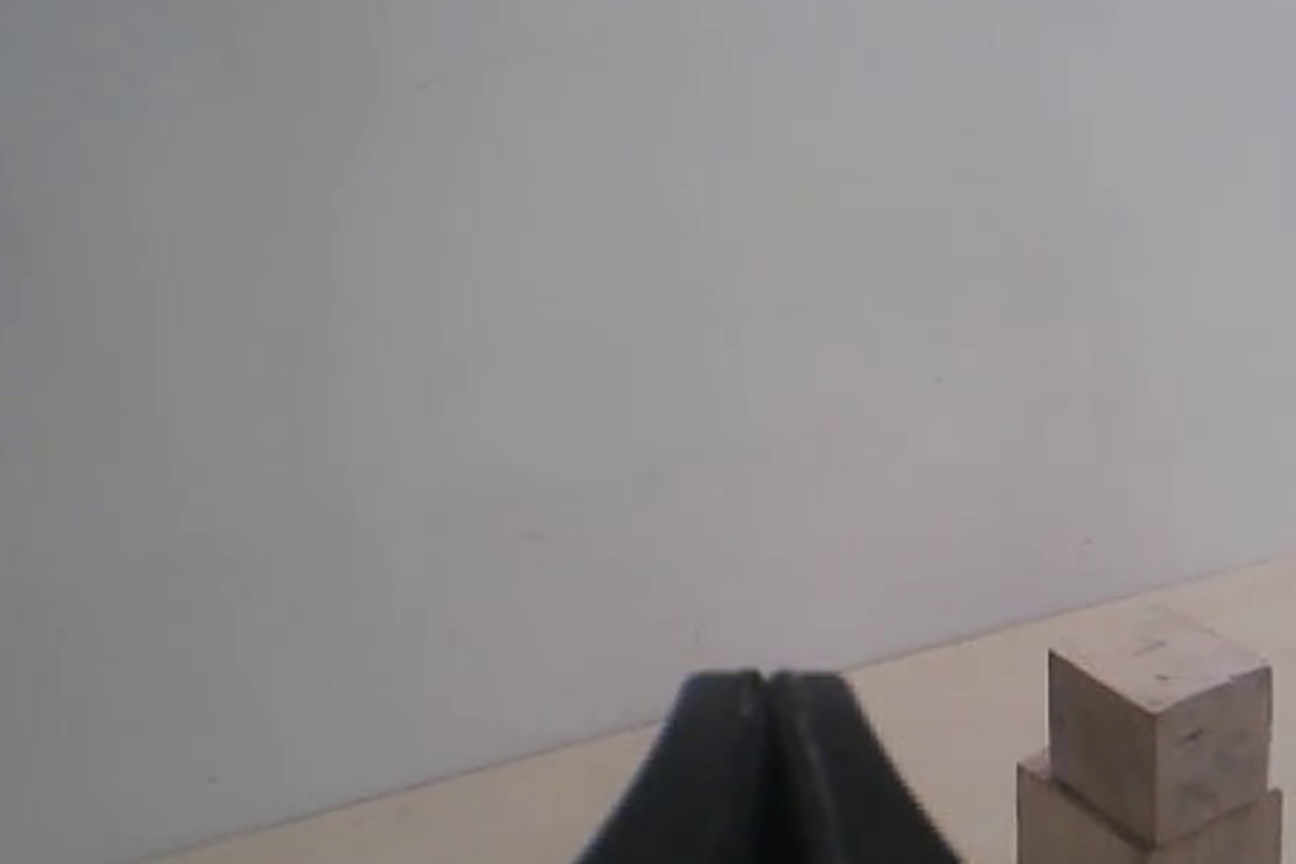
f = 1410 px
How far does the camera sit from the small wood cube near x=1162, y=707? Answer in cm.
about 33.8 cm
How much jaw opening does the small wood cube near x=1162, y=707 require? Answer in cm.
about 5.4 cm
